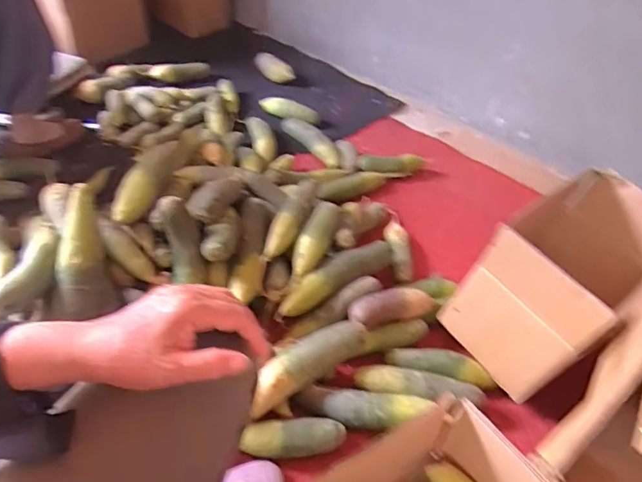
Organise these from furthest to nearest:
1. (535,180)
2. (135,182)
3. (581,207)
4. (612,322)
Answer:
(535,180) → (581,207) → (135,182) → (612,322)

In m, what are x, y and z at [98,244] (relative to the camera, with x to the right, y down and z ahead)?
(-0.348, 0.006, 0.743)

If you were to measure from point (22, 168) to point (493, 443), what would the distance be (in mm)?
1181

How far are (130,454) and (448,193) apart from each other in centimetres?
109.2

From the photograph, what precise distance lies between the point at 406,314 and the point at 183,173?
0.56 m

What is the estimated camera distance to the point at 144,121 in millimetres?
1261

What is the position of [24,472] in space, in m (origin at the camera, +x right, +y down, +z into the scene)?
(-0.217, 0.169, 0.347)

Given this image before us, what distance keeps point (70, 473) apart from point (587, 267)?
101.1cm

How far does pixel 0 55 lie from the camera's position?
107.4cm

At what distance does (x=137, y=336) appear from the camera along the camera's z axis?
1.073ft

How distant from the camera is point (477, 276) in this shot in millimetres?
827

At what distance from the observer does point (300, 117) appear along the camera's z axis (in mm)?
1412

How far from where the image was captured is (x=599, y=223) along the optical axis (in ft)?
3.18

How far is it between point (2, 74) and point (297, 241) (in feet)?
2.75

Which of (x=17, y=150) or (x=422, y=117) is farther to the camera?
(x=422, y=117)

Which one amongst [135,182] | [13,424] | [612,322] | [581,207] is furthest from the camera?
[581,207]

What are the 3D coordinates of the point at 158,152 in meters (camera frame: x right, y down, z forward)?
(-0.324, -0.176, 0.949)

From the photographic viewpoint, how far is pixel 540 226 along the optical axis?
1014mm

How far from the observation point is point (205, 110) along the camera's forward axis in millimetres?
1280

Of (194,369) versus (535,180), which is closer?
(194,369)

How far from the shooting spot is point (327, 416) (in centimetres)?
79.8

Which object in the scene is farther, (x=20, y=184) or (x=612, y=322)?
(x=20, y=184)

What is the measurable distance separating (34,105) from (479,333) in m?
1.16
